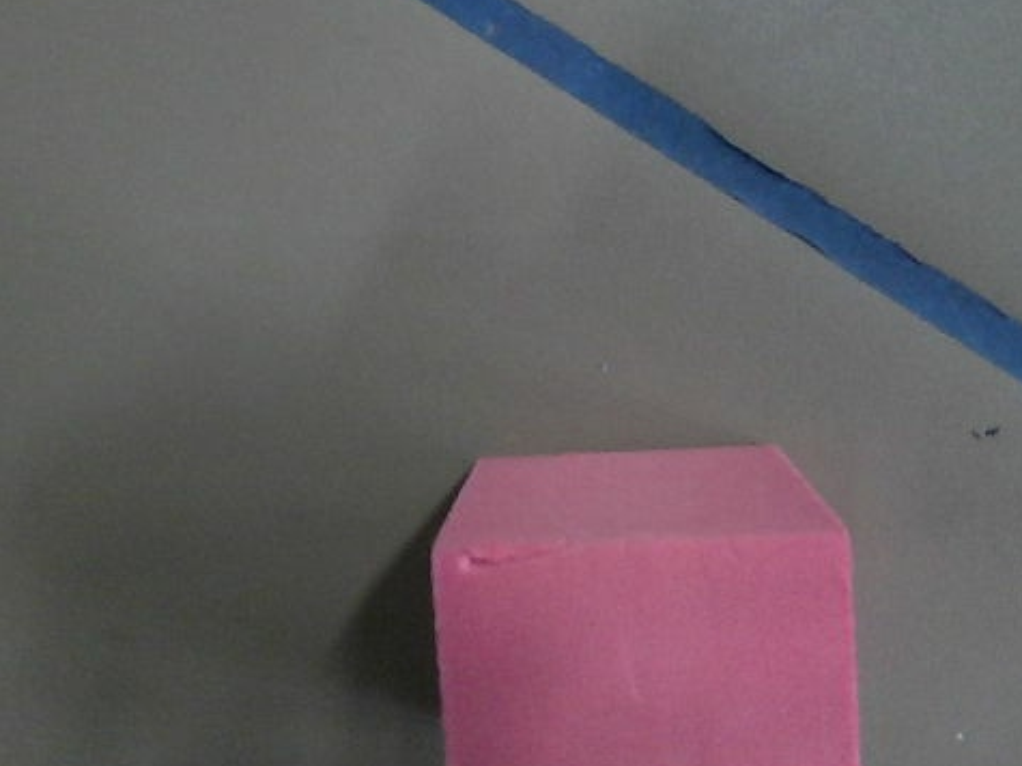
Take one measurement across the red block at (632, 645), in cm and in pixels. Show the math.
Physical span ≈ 6.2 cm
Edge pixels: (438, 654), (855, 636)
Span in pixels = √((855 - 438)² + (654 - 636)²) = 417 px
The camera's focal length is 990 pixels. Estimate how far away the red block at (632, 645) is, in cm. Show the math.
Depth = focal length × physical span / span in pixels = 990 × 6.2 / 417 = 14.7 cm
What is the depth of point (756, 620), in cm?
14.6
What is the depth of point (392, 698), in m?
0.21
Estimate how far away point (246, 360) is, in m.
0.21
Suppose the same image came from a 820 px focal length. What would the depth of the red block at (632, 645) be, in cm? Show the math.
Depth = focal length × physical span / span in pixels = 820 × 6.2 / 417 = 12.2 cm
